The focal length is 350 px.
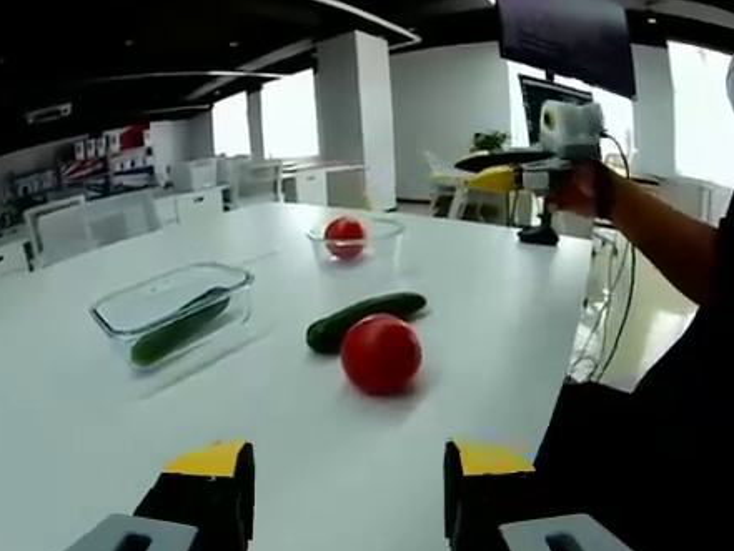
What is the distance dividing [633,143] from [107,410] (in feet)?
16.42

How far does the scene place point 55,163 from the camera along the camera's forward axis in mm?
3851

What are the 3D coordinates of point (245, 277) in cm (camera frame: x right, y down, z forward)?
(-14.7, 0.2, 41.0)

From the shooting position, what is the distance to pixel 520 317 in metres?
0.41

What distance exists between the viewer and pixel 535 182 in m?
0.36

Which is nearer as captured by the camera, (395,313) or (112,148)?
(395,313)

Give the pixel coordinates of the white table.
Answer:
(20, 433)

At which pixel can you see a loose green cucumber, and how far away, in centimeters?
[332, 332], 35.8 centimeters

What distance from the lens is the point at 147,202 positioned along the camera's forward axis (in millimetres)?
1055

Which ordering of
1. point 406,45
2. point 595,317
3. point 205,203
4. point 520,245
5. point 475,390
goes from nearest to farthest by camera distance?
point 475,390, point 520,245, point 595,317, point 205,203, point 406,45

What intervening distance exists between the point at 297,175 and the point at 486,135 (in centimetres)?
171.3

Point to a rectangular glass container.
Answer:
(172, 303)

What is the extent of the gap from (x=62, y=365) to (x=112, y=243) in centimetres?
84.8

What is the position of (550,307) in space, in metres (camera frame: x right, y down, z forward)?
(0.246, 0.042, 0.428)

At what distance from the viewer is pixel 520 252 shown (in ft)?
2.14

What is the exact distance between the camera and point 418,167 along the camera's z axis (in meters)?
4.99

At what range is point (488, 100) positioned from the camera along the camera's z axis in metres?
4.09

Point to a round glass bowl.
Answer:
(380,228)

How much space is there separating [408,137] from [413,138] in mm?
83

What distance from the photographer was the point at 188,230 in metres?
0.97

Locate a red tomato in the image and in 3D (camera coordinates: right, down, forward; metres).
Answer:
(381,353), at (0.012, 0.063, 0.281)

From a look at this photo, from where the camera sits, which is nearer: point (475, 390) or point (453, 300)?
point (475, 390)
